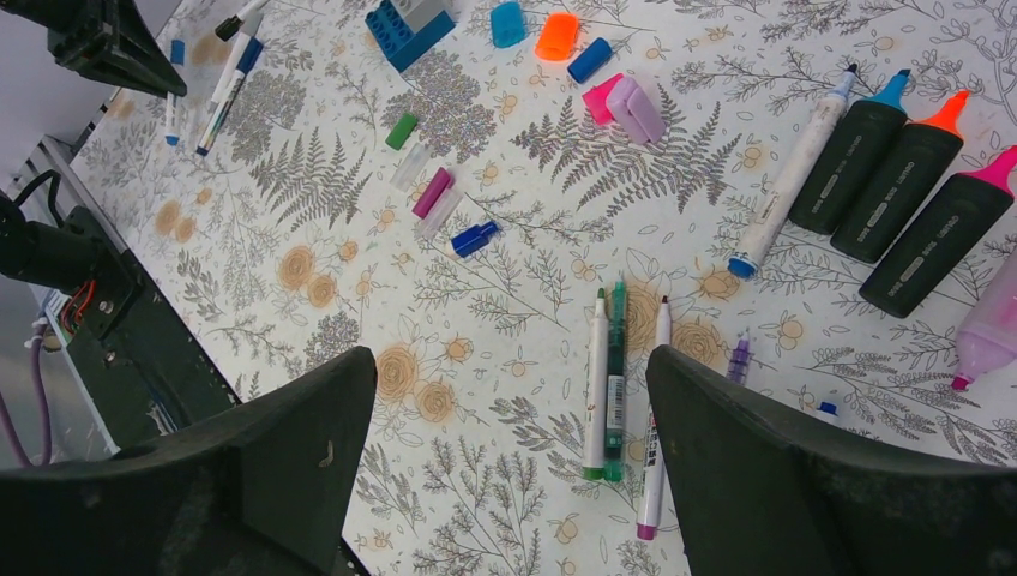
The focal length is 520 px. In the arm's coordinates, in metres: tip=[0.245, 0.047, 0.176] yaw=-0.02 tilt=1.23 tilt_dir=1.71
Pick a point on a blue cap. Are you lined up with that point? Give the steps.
Blue cap: at (888, 96)
Spot straight below the gripper: (634, 410)
Offset right in the picture ~ 0.152 m
Offset up in the picture ~ 0.158 m
Picture right, in the arm's axes = (cos(yaw), sin(yaw)) = (cos(-0.02), sin(-0.02)) = (1.000, -0.020)
Picture up, in the arm's axes = (-sin(yaw), cos(yaw)) = (0.020, 1.000)
Move = offset right * picture right + offset up * picture up = 0.152 * (1.000, -0.020) + 0.158 * (0.020, 1.000) = (0.155, 0.155) m
New position = tip + move = (0.245, 0.047) + (0.155, 0.155) = (0.400, 0.202) m
Length of the move = sqrt(0.155**2 + 0.155**2) = 0.219 m
Lined up (within 0.02 m)? 0.219 >= 0.02, so no
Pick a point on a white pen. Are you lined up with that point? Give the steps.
White pen: at (764, 227)
Spot straight below the gripper: (634, 410)
Offset right in the picture ~ 0.081 m
Offset up in the picture ~ 0.094 m
Picture right, in the arm's axes = (cos(yaw), sin(yaw)) = (cos(-0.02), sin(-0.02)) = (1.000, -0.020)
Picture up, in the arm's axes = (-sin(yaw), cos(yaw)) = (0.020, 1.000)
Move = offset right * picture right + offset up * picture up = 0.081 * (1.000, -0.020) + 0.094 * (0.020, 1.000) = (0.083, 0.092) m
New position = tip + move = (0.245, 0.047) + (0.083, 0.092) = (0.328, 0.139) m
Length of the move = sqrt(0.083**2 + 0.092**2) = 0.124 m
Lined up (within 0.02 m)? 0.124 >= 0.02, so no
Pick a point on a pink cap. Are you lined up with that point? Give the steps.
Pink cap: at (443, 180)
Spot straight below the gripper: (634, 410)
Offset right in the picture ~ -0.130 m
Offset up in the picture ~ 0.174 m
Picture right, in the arm's axes = (cos(yaw), sin(yaw)) = (cos(-0.02), sin(-0.02)) = (1.000, -0.020)
Picture up, in the arm's axes = (-sin(yaw), cos(yaw)) = (0.020, 1.000)
Move = offset right * picture right + offset up * picture up = -0.130 * (1.000, -0.020) + 0.174 * (0.020, 1.000) = (-0.127, 0.177) m
New position = tip + move = (0.245, 0.047) + (-0.127, 0.177) = (0.118, 0.224) m
Length of the move = sqrt((-0.127)**2 + 0.177**2) = 0.218 m
Lined up (within 0.02 m)? 0.218 >= 0.02, so no
